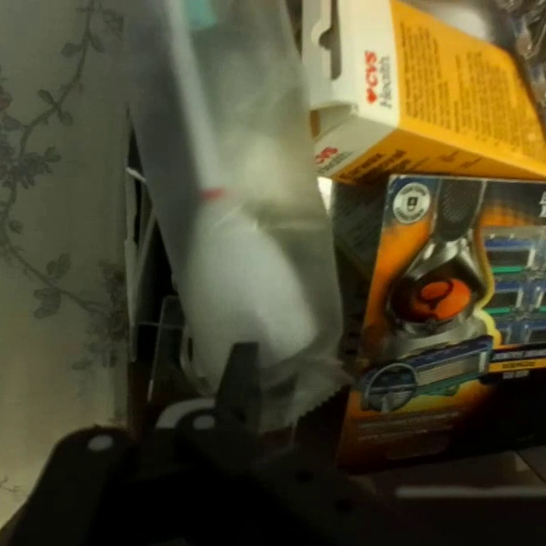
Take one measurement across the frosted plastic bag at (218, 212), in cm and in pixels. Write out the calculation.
Actual span: about 4.6 cm
Edges: (160, 224), (318, 193)
Span in pixels = sqrt((318 - 160)^2 + (224 - 193)^2) = 161 px
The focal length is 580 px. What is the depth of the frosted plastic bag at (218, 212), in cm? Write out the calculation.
Depth = focal length * actual span / span in pixels = 580 * 4.6 / 161 = 16.6 cm
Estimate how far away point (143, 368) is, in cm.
19.7
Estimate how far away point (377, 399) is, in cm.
23.5
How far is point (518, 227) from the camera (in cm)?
22.3
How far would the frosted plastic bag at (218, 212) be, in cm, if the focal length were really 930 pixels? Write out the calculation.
Depth = focal length * actual span / span in pixels = 930 * 4.6 / 161 = 26.6 cm
